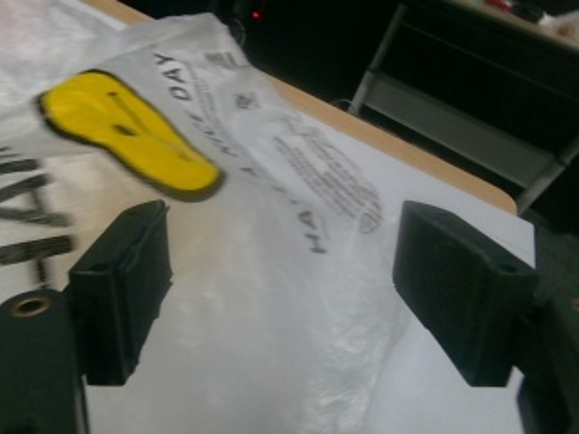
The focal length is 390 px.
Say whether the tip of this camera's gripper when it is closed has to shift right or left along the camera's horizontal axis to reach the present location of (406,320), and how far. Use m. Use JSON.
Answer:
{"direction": "right", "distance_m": 0.072}

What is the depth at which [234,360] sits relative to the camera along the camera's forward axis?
0.190m

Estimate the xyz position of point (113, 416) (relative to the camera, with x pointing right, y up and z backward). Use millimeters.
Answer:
(-73, -82, -155)

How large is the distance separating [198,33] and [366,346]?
278 mm

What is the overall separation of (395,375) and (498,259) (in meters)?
0.164

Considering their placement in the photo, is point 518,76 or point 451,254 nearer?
point 451,254

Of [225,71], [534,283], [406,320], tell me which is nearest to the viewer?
[534,283]

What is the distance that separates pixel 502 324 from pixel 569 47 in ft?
3.495

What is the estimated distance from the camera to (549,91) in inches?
54.64

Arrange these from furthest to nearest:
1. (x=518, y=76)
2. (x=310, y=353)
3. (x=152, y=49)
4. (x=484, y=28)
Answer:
1. (x=518, y=76)
2. (x=484, y=28)
3. (x=152, y=49)
4. (x=310, y=353)

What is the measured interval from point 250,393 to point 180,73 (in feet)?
0.763

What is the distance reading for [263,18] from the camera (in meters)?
1.927

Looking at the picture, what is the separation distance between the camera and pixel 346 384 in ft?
0.667

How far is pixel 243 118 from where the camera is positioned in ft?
1.023

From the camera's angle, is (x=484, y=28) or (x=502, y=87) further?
(x=502, y=87)

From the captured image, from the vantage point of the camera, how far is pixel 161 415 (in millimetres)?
162

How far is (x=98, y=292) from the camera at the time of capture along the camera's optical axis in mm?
65

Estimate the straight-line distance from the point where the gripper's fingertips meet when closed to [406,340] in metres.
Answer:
0.157

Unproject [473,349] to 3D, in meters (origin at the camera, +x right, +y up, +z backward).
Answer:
(0.034, -0.025, -0.077)

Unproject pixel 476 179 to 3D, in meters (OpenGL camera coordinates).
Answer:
(0.211, 0.042, -0.470)

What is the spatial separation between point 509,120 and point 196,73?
1.483m

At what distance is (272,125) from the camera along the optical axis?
1.032 ft

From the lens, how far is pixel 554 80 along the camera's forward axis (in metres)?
1.368

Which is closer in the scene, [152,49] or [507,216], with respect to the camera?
[152,49]

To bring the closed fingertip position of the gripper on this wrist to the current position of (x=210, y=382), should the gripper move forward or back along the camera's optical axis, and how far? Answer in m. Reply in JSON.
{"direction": "forward", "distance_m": 0.066}

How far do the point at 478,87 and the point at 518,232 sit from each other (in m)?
1.295

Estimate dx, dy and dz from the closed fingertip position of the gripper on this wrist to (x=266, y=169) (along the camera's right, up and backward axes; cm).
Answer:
(-1.5, 4.2, -17.7)
